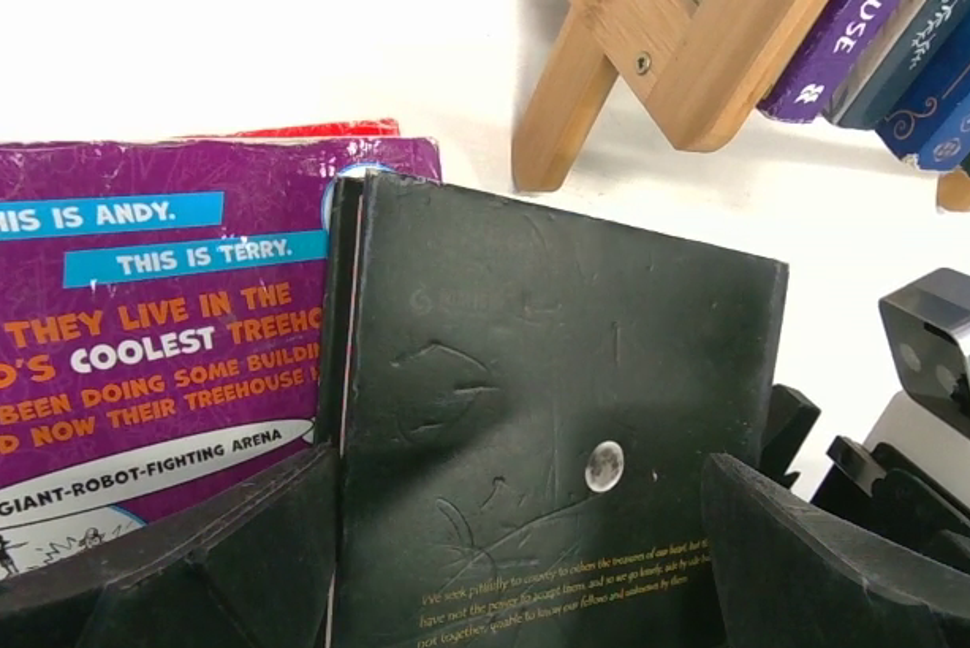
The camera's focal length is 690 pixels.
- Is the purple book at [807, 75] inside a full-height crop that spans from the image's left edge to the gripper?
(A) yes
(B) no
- (B)
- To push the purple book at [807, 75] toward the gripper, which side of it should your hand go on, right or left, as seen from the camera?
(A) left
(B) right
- (B)
